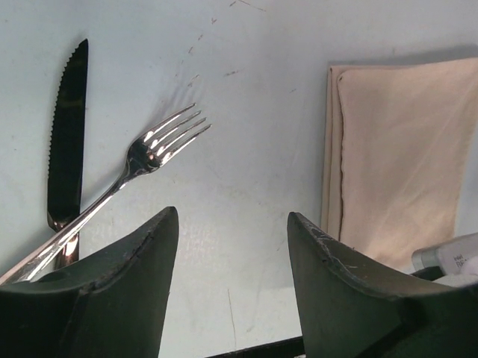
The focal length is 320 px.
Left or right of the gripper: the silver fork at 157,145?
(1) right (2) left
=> 2
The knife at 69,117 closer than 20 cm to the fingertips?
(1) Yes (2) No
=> 1
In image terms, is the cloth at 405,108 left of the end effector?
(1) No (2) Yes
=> 1
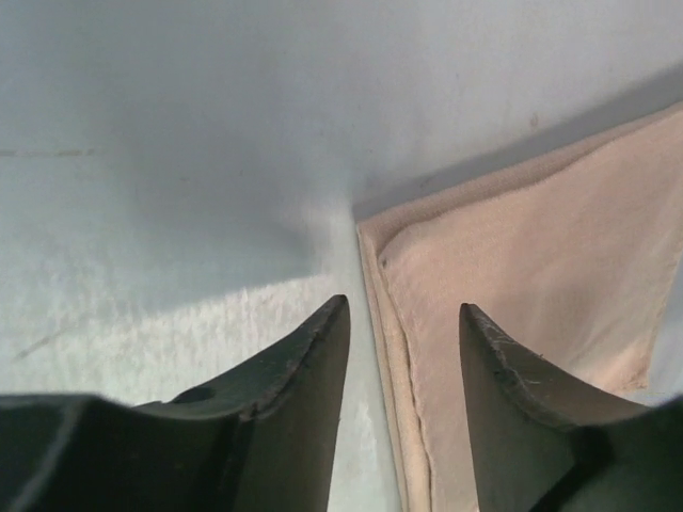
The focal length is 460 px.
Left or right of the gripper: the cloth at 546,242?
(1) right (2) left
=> 1
